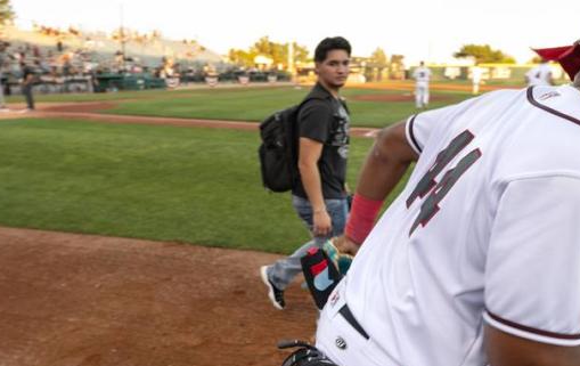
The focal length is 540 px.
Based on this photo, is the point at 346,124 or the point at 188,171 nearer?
the point at 346,124

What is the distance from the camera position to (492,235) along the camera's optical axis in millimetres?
1239

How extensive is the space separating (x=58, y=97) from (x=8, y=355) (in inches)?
1212

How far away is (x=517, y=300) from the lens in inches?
46.8

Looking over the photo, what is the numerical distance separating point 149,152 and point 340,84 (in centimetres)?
927

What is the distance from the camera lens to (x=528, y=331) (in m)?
1.20

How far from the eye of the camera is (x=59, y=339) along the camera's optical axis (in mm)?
4534

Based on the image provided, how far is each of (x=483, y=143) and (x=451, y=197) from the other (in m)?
0.18

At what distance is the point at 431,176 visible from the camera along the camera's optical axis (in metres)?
1.66

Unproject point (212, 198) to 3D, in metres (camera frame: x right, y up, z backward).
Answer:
(-1.21, -0.26, -8.76)

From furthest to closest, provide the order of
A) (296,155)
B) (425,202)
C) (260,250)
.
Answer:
1. (260,250)
2. (296,155)
3. (425,202)

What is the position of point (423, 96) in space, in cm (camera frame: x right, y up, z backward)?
(634, 408, -2535)

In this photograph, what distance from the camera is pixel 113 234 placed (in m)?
7.17

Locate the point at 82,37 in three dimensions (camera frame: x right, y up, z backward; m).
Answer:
(-21.19, 14.99, -58.69)

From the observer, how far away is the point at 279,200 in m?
8.71

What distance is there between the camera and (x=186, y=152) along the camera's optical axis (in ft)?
42.4

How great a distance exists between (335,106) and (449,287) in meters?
3.10

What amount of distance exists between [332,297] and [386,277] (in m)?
0.40

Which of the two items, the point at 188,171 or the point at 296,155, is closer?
the point at 296,155

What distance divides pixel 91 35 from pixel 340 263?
208 feet

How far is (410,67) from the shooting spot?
2609 inches

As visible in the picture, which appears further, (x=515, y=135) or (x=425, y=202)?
(x=425, y=202)

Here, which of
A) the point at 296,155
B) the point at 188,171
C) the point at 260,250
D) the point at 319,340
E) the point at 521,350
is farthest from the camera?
the point at 188,171
